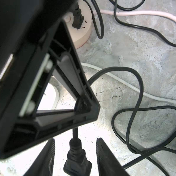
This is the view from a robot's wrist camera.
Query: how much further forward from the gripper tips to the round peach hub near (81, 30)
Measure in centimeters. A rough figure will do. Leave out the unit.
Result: 18
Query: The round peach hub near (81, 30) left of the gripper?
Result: no
